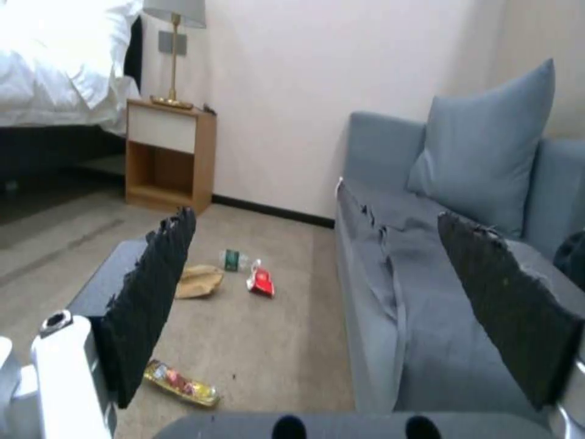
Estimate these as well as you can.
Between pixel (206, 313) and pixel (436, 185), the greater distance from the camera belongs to pixel (436, 185).
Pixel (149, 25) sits 71.9 inches from the camera.
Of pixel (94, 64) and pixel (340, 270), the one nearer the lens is pixel (340, 270).
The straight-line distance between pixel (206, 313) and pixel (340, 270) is 19.2 inches.
